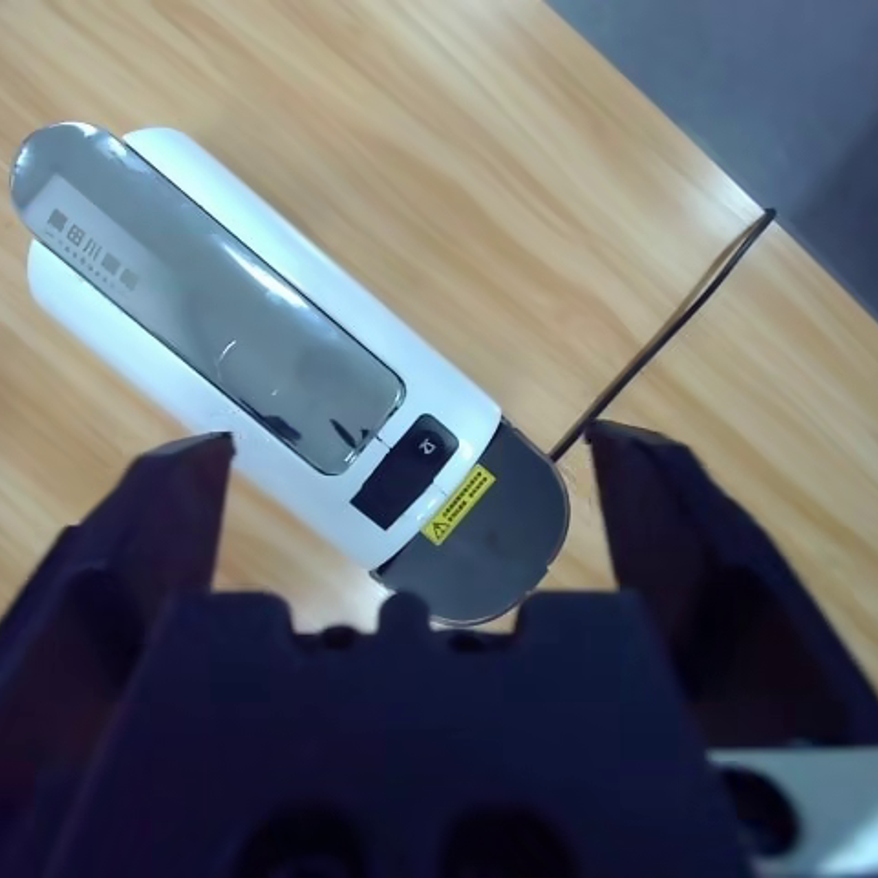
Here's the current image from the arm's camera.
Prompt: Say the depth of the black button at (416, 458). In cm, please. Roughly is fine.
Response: Roughly 22 centimeters from the viewpoint.

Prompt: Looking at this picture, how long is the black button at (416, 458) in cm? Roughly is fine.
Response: About 5 centimeters.

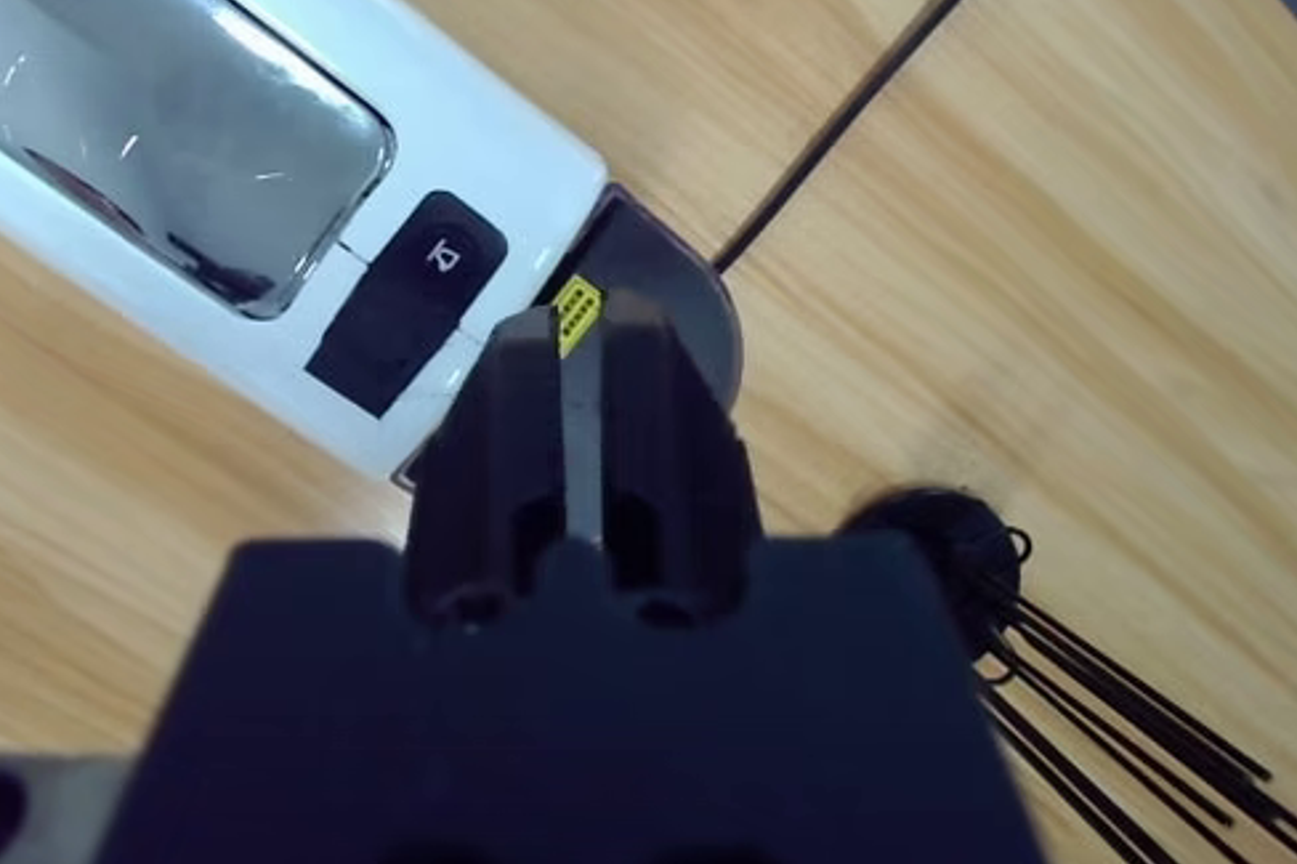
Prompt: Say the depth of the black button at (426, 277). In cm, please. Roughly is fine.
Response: Roughly 16 centimeters from the viewpoint.

